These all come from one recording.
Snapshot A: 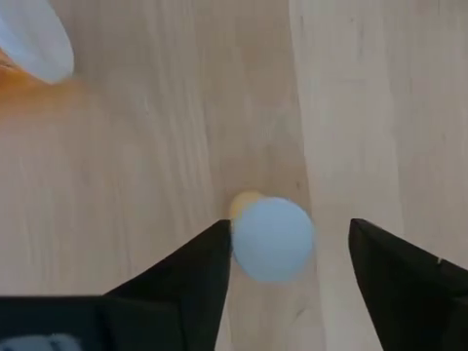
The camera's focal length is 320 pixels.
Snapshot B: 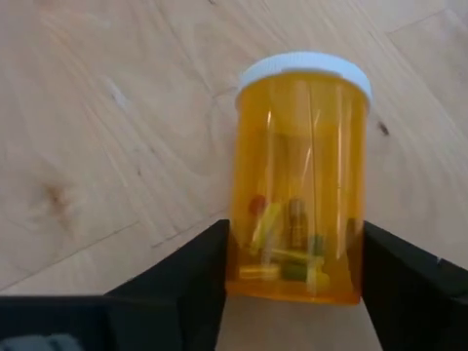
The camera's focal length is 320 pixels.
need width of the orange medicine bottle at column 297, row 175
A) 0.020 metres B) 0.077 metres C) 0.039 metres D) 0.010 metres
C) 0.039 metres
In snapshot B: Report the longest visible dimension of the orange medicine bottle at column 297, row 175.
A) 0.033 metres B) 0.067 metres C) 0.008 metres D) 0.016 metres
B) 0.067 metres
